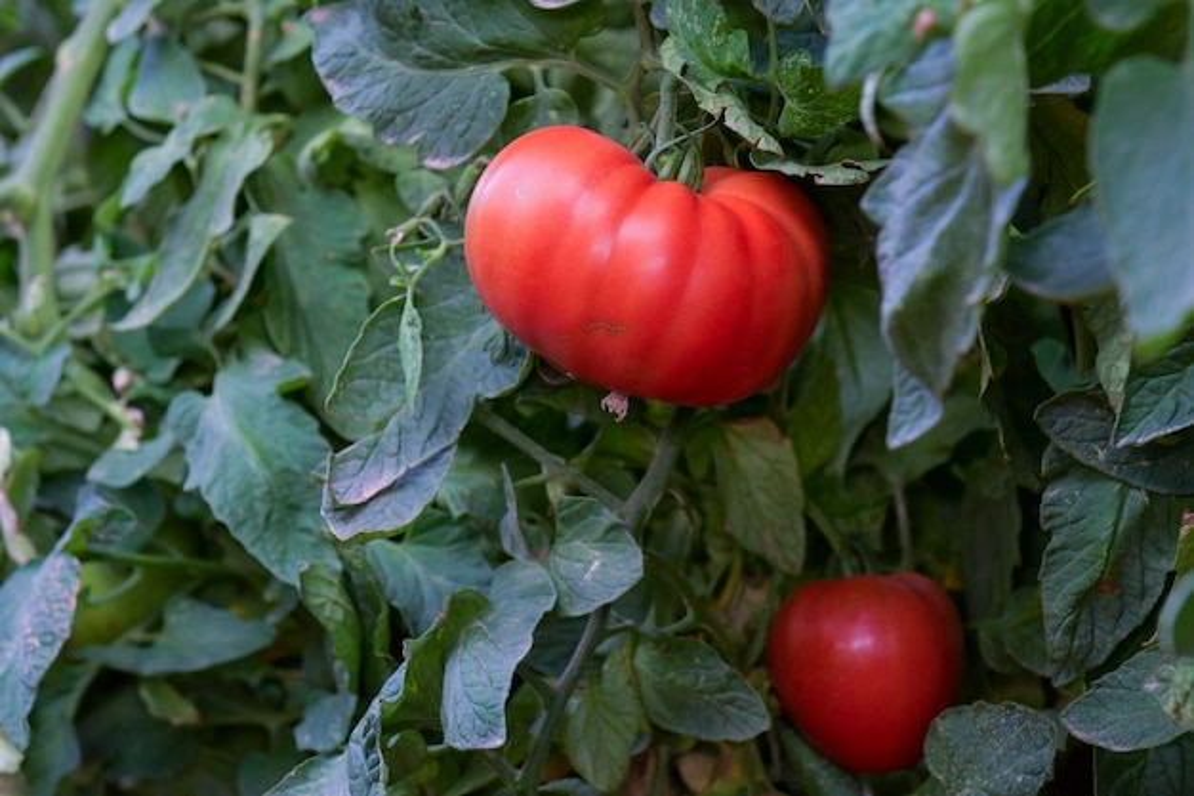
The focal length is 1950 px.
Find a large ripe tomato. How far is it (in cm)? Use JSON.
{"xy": [647, 268], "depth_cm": 56.9}
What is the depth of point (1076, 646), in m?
0.61
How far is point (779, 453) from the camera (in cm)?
69.5
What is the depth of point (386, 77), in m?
0.64
